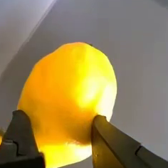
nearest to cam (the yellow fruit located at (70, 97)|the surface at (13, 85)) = the yellow fruit located at (70, 97)
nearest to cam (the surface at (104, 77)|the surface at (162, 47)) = the surface at (104, 77)
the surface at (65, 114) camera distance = 0.100 m
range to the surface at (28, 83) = 0.107 m
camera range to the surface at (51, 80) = 0.102 m
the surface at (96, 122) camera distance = 0.098 m
